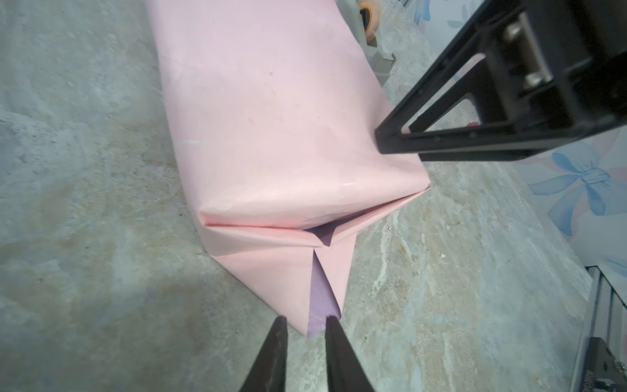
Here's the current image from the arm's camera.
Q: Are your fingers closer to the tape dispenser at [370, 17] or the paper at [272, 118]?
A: the paper
